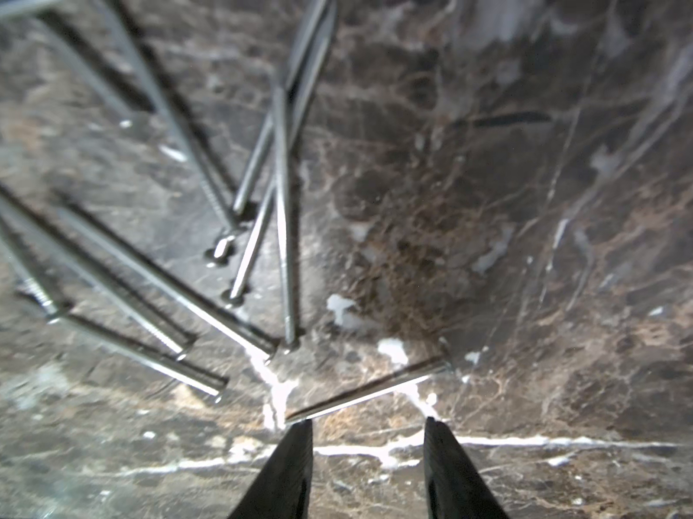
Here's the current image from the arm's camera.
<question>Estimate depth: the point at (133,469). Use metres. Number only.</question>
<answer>0.154</answer>
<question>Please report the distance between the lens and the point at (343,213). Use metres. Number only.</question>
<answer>0.078</answer>
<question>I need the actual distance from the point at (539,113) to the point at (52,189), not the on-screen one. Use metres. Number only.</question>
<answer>0.124</answer>
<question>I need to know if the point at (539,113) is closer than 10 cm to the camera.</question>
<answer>Yes</answer>
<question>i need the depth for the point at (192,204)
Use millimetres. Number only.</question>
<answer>82</answer>
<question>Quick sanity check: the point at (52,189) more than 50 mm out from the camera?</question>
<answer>Yes</answer>
